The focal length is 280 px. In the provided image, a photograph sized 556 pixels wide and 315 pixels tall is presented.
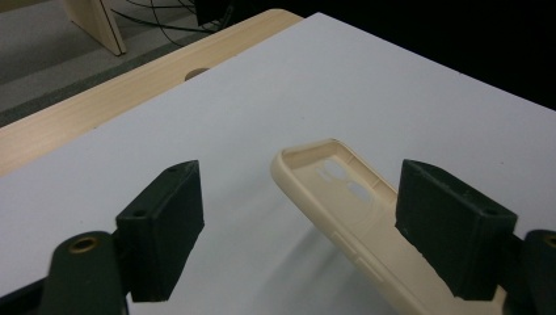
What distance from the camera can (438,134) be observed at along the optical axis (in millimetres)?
314

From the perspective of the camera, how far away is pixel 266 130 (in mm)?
308

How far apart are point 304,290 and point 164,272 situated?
6.38 inches

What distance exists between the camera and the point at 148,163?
0.892ft

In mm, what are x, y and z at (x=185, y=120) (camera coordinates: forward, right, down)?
(311, -99, -41)

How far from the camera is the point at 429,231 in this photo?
0.279 feet

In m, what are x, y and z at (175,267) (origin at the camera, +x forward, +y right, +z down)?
(0.076, -0.027, 0.030)

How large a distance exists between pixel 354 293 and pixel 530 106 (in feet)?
1.103

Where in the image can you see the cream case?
[341,193]

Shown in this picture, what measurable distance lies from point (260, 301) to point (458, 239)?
16.3 centimetres

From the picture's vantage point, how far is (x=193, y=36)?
1.643m

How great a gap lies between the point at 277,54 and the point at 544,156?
1.096ft

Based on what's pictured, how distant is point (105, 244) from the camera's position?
63 mm

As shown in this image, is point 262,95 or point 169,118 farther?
point 262,95

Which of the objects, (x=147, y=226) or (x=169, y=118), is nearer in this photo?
(x=147, y=226)

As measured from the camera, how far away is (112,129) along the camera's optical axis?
0.297 metres

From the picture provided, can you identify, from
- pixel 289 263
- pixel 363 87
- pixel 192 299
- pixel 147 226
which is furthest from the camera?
pixel 363 87

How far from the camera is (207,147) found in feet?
0.946
